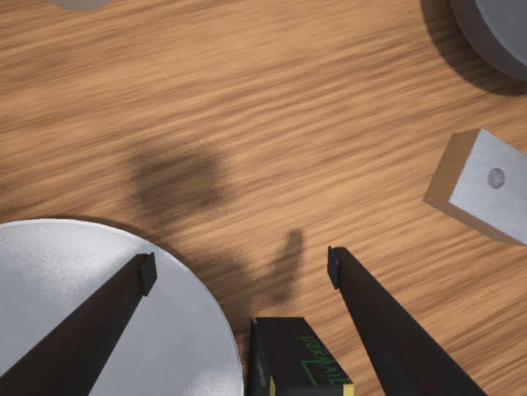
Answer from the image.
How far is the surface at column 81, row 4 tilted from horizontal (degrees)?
90

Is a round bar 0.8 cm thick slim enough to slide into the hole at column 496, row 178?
Yes

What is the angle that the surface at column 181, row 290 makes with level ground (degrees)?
35

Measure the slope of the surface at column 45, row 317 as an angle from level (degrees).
0

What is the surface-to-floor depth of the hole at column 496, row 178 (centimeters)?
0.7

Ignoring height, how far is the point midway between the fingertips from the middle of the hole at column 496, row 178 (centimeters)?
16.0

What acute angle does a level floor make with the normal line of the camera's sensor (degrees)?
80

